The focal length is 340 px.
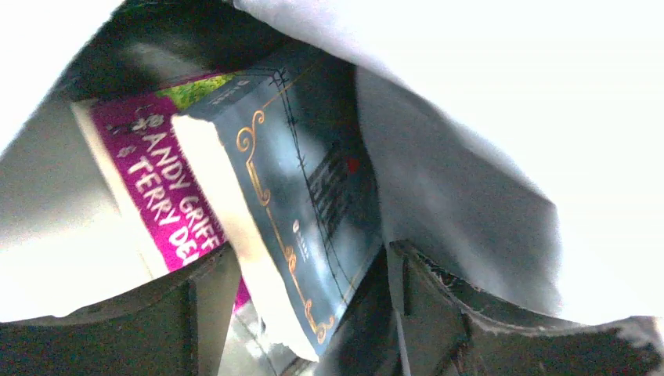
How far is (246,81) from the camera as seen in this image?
4.80 inches

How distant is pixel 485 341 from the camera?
0.06 metres

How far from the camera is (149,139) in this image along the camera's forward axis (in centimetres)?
15.6

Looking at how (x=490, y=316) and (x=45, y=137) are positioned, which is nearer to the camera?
(x=490, y=316)

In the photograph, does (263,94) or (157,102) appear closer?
(263,94)

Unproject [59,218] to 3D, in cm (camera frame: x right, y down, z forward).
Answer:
(-12.9, 1.3, 15.4)

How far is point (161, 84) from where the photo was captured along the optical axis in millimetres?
162

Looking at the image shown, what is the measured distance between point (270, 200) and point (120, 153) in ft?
0.26

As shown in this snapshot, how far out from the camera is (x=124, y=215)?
0.530 feet

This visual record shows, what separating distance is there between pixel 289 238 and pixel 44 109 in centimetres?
12.1

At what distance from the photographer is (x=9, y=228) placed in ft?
0.47

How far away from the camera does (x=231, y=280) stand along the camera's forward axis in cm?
13.0

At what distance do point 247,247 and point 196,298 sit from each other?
0.03 meters

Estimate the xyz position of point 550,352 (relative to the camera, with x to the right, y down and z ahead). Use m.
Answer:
(0.030, 0.022, 0.046)

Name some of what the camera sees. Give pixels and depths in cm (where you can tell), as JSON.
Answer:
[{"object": "magenta book", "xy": [156, 189], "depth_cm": 16.1}, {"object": "dark blue book", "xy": [305, 180]}]

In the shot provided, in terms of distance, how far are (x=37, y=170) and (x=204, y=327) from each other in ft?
0.37

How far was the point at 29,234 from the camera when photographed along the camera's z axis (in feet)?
0.49
